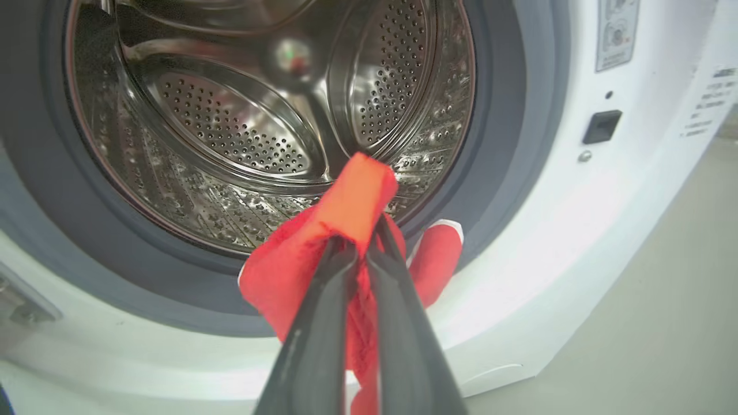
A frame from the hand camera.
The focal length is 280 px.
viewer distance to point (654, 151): 18cm
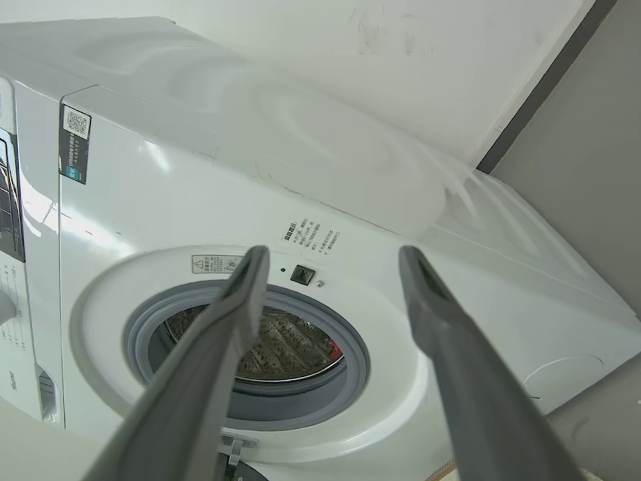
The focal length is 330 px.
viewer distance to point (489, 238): 41cm
